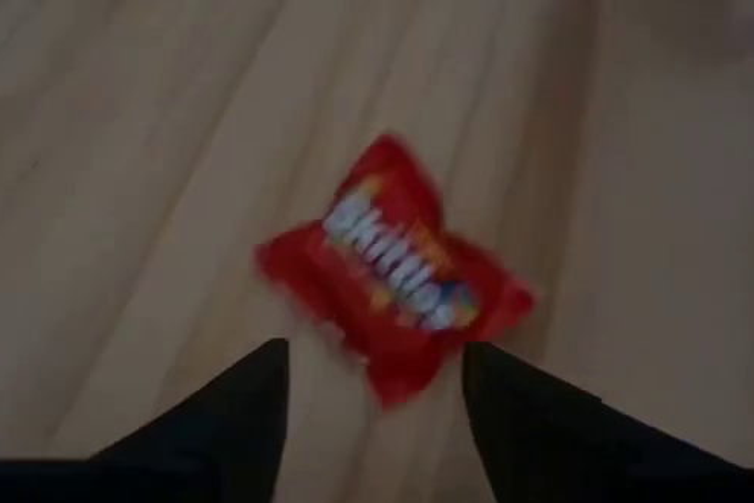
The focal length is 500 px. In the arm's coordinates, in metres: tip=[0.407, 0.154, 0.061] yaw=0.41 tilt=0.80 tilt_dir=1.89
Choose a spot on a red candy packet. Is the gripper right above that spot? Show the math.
Red candy packet: pixel (395, 290)
Where the gripper would land: (353, 412)
Gap right in the picture ~ 0.012 m
Gap up in the picture ~ 0.037 m
Picture right, in the arm's axes = (cos(yaw), sin(yaw)) = (cos(0.41), sin(0.41)) = (0.917, 0.399)
Picture up, in the arm's axes = (-sin(yaw), cos(yaw)) = (-0.399, 0.917)
Move = gap right * picture right + gap up * picture up = 0.012 * (0.917, 0.399) + 0.037 * (-0.399, 0.917) = (-0.004, 0.039) m
Goal = tip + move = (0.407, 0.154) + (-0.004, 0.039) = (0.403, 0.193) m
Distance to move = sqrt((-0.004)**2 + 0.039**2) = 0.039 m
Lined up (within 0.02 m)? 0.039 >= 0.02, so no
